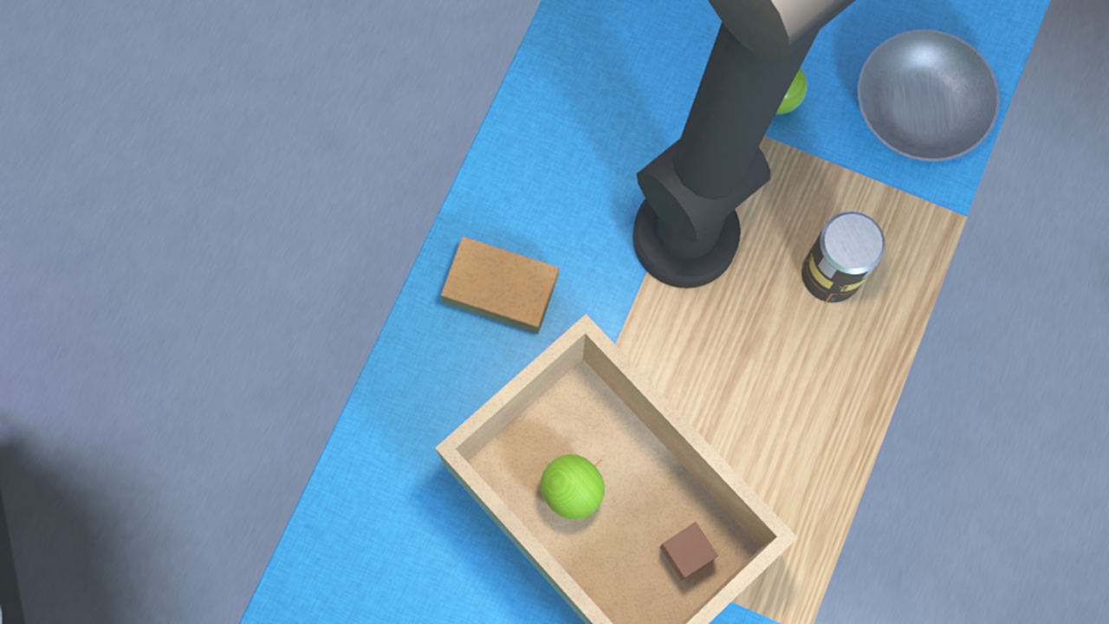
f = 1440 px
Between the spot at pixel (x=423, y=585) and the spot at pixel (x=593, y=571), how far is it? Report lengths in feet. 0.6
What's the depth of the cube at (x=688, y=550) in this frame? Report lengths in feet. 4.8
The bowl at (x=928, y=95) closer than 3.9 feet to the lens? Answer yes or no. no
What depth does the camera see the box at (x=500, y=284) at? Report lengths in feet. 5.0
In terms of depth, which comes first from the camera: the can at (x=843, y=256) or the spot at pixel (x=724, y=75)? spot at pixel (x=724, y=75)
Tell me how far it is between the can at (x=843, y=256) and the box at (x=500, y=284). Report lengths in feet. 1.2
